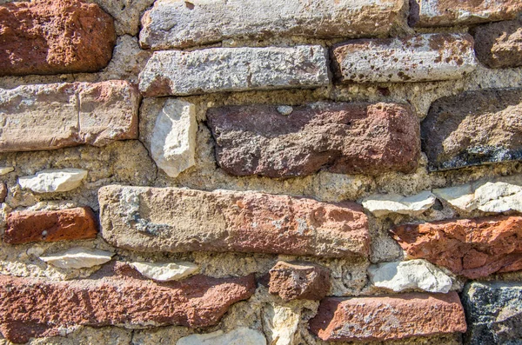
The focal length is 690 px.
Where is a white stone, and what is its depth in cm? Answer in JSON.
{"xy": [410, 276], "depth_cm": 68.5}
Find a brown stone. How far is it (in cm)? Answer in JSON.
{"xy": [315, 139], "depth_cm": 68.3}
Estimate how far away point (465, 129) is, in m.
0.699
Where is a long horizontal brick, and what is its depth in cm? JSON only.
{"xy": [229, 222], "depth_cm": 67.7}
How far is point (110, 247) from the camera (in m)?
0.700
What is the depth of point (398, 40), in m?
0.698
